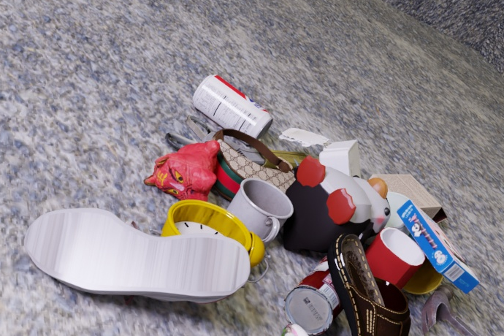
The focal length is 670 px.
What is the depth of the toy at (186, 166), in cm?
95.7
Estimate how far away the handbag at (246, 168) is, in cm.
105.9
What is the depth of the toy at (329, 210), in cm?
103.8
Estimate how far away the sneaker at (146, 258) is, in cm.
74.4
